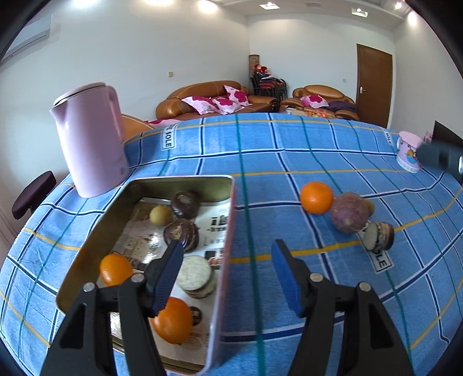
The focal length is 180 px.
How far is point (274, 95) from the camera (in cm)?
324.6
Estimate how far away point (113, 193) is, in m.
0.289
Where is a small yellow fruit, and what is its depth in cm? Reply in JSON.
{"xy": [160, 215], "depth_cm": 20.3}
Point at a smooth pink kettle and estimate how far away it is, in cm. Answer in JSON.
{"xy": [91, 139], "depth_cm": 23.9}
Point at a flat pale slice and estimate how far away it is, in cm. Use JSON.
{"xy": [194, 273], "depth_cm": 13.0}
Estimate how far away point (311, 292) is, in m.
0.066
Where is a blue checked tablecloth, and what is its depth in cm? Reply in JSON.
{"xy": [289, 150], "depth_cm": 34.7}
